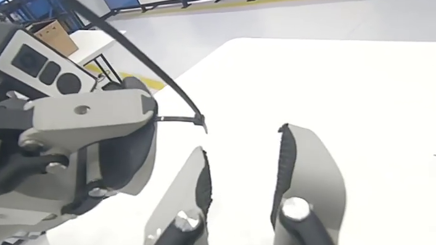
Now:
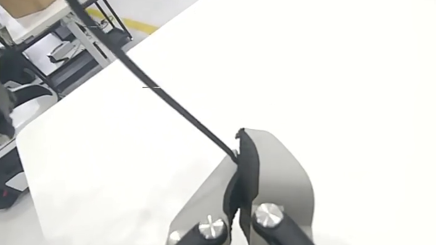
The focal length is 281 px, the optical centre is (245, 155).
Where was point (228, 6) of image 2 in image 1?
[222, 71]
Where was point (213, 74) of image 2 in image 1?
[213, 130]
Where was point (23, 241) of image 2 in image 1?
out of view
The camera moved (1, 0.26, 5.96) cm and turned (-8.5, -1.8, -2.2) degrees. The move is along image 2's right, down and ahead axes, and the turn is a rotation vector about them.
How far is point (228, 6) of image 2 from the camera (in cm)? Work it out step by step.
Match in image 1: (222, 71)
Lens distortion: small
Without the rotation = (222, 71) rotated by (8.5, 1.8, 2.2) degrees = (234, 23)
Disparity in y = 23 - 6 = 17 px
Pixels from centre = 23 - 155 = -132 px
Depth = (focal length × move down - pixels from centre × move ahead) / disparity = (281 × 0.26 - (-132) × 5.96) / 17 = (73.06 - (-786.72)) / 17 = 859.78 / 17 = 50.6 cm
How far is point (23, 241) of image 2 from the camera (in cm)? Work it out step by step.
Match in image 1: out of view, so can't triangulate
Estimated depth ≈ 127.7 cm
